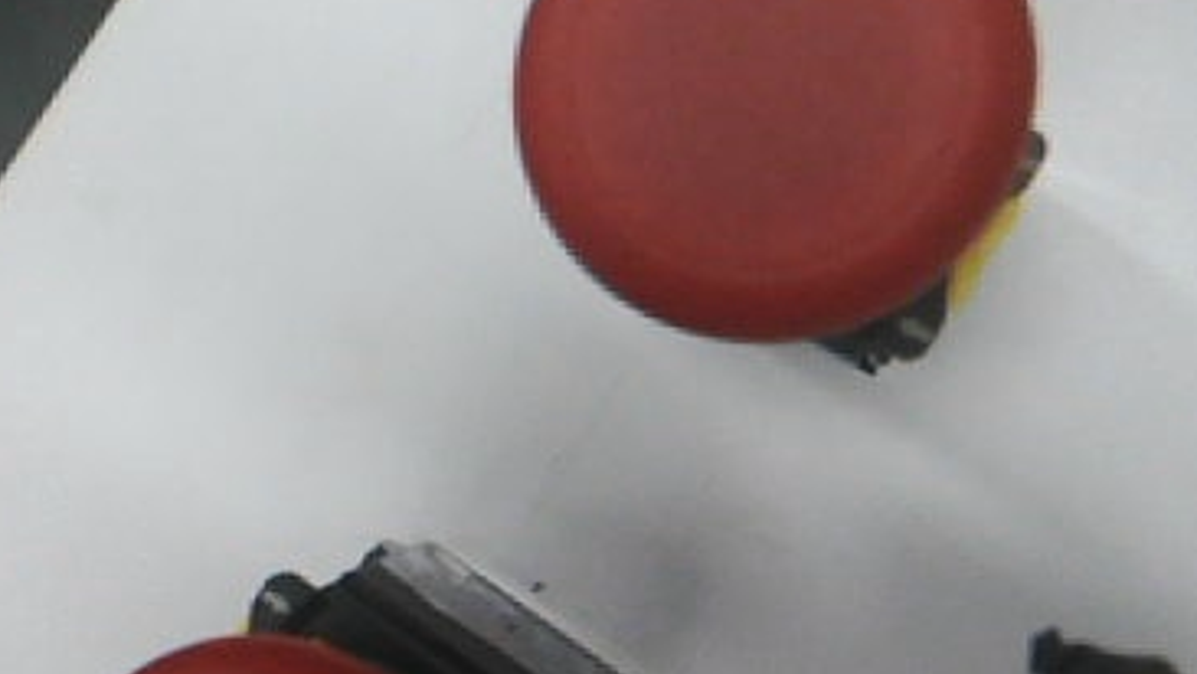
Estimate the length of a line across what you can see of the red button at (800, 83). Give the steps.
Actual span ≈ 3.8 cm
Edge pixels: (518, 83), (1035, 83)
Apparent span = 1035 − 518 = 517 px
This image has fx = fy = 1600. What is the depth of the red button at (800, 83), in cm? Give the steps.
Distance from the camera = focal length × actual span / apparent span = 1600 × 3.8 / 517 = 11.8 cm
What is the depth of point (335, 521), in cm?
20.4
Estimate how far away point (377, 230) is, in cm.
20.3
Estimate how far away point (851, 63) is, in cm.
11.7
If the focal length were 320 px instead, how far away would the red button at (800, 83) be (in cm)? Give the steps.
Distance from the camera = focal length × actual span / apparent span = 320 × 3.8 / 517 = 2.4 cm
